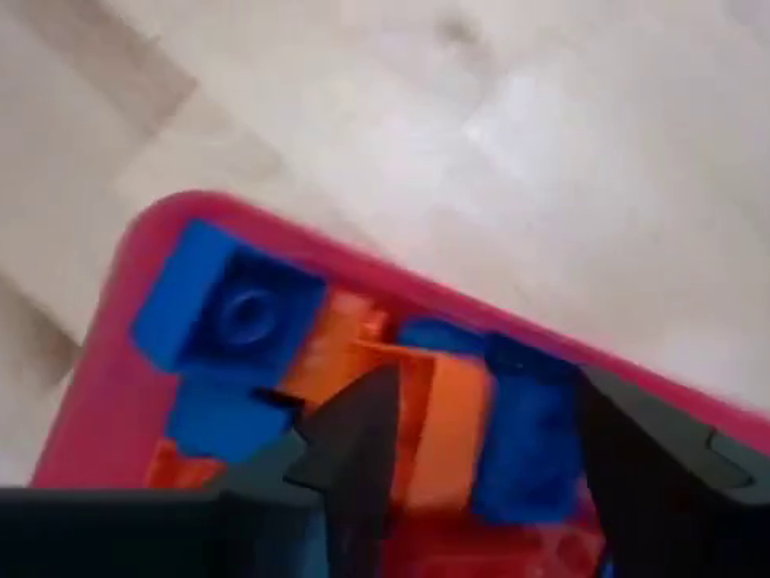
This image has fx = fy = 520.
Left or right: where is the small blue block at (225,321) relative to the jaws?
Left
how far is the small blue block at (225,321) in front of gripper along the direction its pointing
1.0 cm
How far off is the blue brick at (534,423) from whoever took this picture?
11.8 cm
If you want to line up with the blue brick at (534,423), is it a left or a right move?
Right
